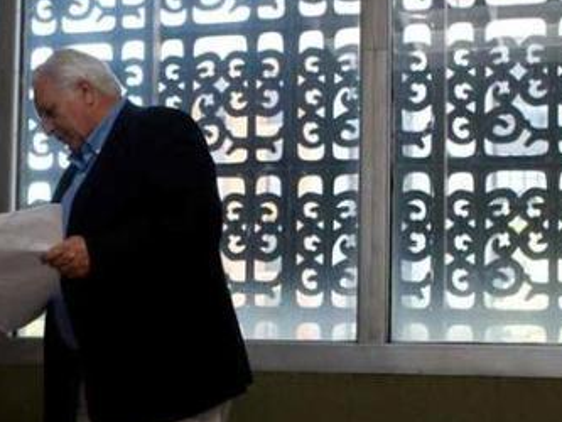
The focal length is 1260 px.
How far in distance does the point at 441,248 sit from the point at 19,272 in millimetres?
1701

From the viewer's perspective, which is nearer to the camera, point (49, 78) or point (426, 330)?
point (49, 78)

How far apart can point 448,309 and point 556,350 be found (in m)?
0.32

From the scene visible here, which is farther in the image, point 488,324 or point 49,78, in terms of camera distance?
point 488,324

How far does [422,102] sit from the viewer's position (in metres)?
3.81

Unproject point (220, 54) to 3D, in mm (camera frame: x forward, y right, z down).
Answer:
(3944, -190, -482)

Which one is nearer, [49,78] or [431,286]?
[49,78]

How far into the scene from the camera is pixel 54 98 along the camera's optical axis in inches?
97.0

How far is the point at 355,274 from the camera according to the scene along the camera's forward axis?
12.4 ft

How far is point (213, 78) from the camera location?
12.9 ft

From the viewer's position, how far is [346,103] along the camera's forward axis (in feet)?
12.6

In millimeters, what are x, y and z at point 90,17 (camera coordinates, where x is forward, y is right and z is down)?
(4053, -612, -622)

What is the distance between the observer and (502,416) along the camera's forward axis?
11.9 ft

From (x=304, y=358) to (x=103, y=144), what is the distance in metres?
1.50

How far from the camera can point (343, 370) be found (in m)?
3.73

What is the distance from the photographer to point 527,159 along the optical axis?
3.72 metres

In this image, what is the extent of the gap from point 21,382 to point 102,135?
165cm

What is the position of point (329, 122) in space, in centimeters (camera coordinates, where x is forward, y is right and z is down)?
(385, 14, -26)

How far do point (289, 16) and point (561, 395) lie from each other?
1371mm

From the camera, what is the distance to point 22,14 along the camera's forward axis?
411 cm

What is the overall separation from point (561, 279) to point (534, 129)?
1.42 feet
